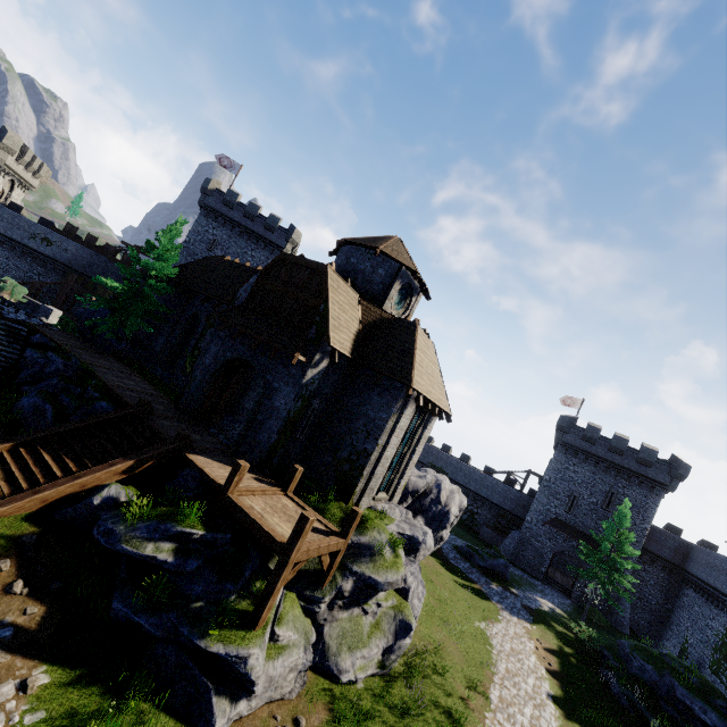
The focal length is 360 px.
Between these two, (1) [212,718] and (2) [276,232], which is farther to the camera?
(2) [276,232]

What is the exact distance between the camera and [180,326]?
2433 cm

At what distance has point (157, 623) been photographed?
29.4ft

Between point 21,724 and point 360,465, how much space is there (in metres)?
11.2

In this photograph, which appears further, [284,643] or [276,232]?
[276,232]

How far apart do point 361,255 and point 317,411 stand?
8.82 m

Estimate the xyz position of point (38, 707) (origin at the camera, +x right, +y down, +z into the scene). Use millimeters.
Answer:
(-6610, 6979, 7383)

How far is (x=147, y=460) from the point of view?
477 inches

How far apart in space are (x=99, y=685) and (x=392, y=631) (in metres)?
9.42

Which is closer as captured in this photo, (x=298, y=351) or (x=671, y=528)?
(x=298, y=351)

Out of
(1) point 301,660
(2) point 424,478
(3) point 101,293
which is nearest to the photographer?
(1) point 301,660

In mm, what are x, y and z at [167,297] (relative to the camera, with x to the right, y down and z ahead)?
(-13999, -4747, 25969)

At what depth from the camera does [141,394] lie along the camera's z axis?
55.9 feet

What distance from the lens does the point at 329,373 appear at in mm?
16297

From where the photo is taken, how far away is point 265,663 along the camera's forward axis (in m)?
9.80

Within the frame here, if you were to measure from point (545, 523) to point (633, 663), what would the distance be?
17.2 meters

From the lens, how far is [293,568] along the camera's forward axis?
10422 mm

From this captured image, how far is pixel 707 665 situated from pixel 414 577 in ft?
90.9

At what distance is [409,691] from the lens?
42.3 ft

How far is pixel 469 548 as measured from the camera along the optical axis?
3166 cm

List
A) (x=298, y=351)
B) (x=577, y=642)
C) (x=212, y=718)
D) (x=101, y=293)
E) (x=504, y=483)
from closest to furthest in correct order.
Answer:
1. (x=212, y=718)
2. (x=298, y=351)
3. (x=577, y=642)
4. (x=101, y=293)
5. (x=504, y=483)

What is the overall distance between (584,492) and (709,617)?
489 inches

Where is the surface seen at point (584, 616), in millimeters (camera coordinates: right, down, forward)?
(18120, 20729, 29812)
